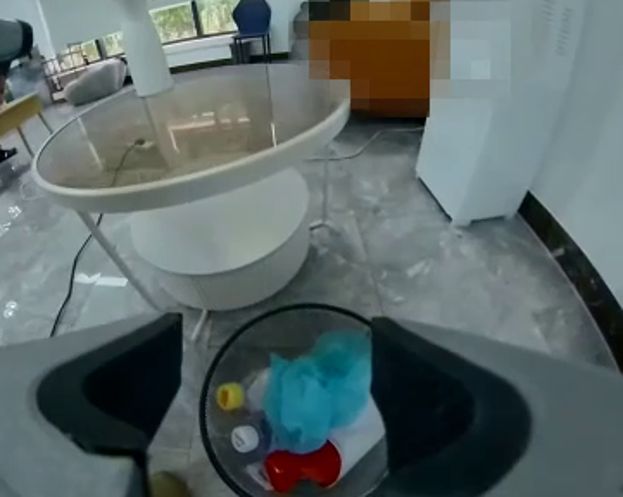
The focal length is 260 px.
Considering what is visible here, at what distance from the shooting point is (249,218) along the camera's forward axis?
1.818 feet

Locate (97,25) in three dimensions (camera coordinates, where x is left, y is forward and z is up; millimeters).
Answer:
(3085, 2069, 3103)

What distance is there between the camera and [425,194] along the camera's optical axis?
948mm

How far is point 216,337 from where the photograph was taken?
59.3 centimetres

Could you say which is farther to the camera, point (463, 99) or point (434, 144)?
point (434, 144)

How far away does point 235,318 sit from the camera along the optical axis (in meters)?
0.625

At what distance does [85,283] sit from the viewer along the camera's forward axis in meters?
0.654

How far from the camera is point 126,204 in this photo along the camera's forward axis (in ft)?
0.719

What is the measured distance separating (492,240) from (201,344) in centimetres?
90.2

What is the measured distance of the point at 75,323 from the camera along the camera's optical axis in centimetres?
57.1

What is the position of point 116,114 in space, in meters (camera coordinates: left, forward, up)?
(0.463, 0.455, 0.300)

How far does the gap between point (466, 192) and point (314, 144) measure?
634mm

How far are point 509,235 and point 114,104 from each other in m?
1.258

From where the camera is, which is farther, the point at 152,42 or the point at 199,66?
the point at 199,66

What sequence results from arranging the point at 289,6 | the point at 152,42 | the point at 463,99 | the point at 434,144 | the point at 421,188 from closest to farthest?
the point at 152,42 < the point at 463,99 < the point at 434,144 < the point at 421,188 < the point at 289,6

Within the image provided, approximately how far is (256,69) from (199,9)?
141.28 inches

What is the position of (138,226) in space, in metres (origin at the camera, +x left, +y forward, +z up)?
(0.411, 0.543, 0.036)

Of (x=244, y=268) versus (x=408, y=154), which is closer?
(x=244, y=268)

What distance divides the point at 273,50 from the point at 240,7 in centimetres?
85.2

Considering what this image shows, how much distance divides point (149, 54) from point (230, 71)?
0.753ft

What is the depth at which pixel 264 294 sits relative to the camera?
0.577 m

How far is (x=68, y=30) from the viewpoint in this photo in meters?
1.946

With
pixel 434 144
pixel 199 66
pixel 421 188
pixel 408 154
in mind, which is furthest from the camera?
pixel 199 66
